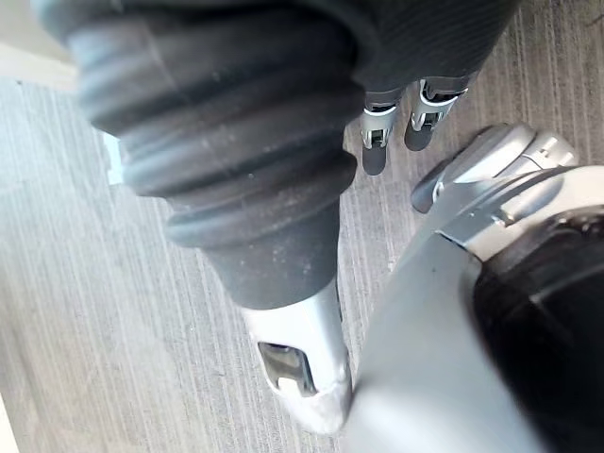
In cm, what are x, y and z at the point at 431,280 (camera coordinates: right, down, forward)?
(5.0, 1.6, 10.6)

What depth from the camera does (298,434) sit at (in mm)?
665

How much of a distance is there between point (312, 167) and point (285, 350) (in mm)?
44

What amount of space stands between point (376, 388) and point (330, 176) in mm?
58

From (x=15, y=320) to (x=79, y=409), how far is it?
402 millimetres

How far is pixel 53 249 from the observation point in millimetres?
880

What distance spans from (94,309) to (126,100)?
101.0 centimetres

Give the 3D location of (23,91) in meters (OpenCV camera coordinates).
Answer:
(-0.827, -0.445, 0.839)

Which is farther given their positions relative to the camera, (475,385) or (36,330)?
(36,330)

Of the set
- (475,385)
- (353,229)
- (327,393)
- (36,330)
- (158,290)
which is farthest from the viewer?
(36,330)

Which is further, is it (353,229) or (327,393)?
(353,229)

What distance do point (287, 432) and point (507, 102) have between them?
0.82m

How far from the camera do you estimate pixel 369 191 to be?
0.58m

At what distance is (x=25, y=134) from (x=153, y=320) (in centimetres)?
70.8

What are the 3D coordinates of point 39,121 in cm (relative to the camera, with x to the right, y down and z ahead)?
(-76.0, -34.6, 82.9)

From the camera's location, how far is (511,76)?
480 mm

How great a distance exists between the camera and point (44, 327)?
37.24 inches

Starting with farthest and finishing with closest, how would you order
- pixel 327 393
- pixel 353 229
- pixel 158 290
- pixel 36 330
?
pixel 36 330 → pixel 158 290 → pixel 353 229 → pixel 327 393

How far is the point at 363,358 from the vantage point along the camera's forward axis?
3.66 inches

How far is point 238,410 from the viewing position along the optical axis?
71.8 cm

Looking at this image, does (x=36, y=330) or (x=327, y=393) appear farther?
(x=36, y=330)

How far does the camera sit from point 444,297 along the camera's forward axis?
0.09 meters

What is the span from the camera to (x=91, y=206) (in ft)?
2.62
